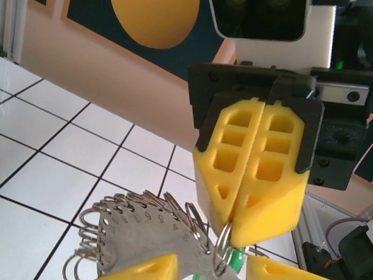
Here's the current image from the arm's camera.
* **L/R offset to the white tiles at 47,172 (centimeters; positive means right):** -24.0
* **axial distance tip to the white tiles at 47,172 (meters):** 0.293
